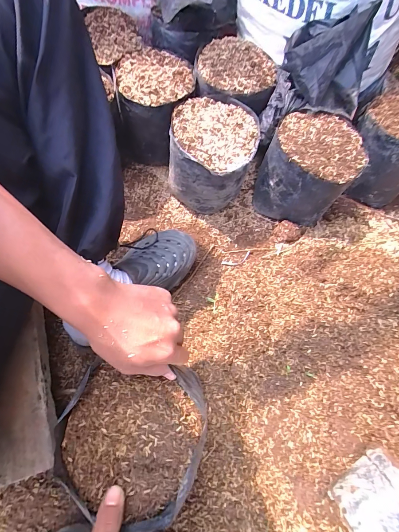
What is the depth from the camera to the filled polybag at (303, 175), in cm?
55.8
